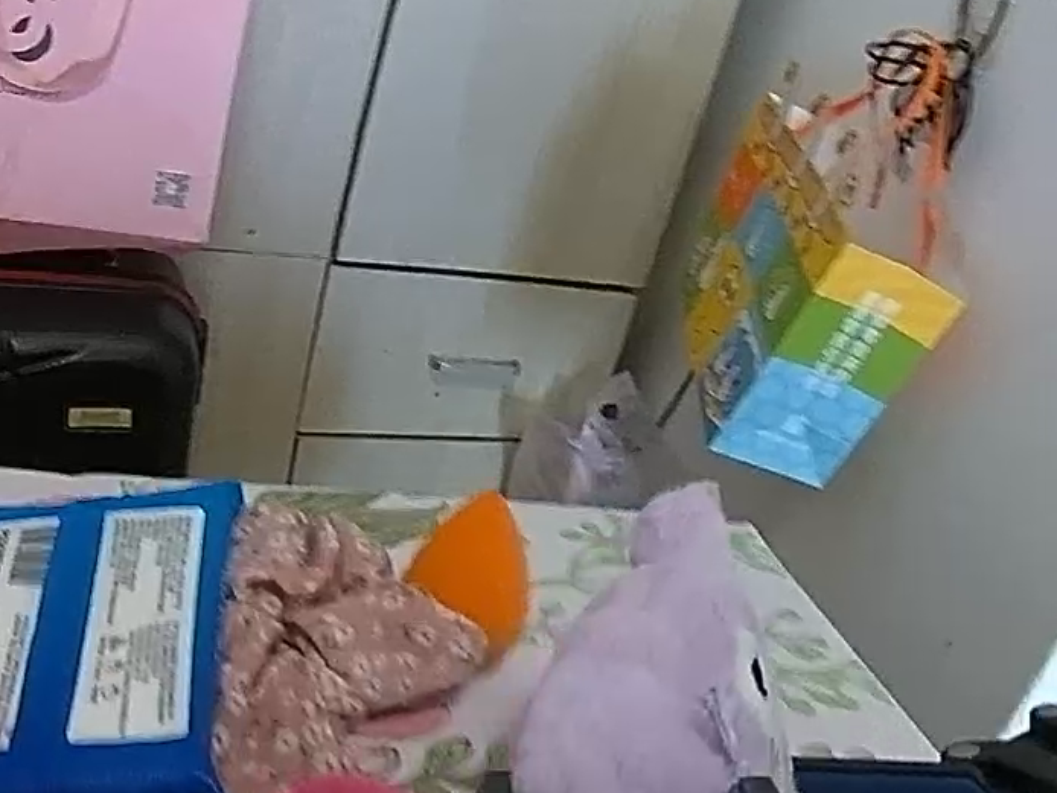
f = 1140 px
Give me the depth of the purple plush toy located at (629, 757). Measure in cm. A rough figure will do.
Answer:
14 cm
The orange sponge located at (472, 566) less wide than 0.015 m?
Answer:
no
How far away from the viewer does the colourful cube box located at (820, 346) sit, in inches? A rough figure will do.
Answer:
31 in
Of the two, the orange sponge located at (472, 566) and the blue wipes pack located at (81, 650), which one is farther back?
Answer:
the orange sponge
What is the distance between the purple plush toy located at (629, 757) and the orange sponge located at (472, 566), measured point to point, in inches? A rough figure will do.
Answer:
8 in
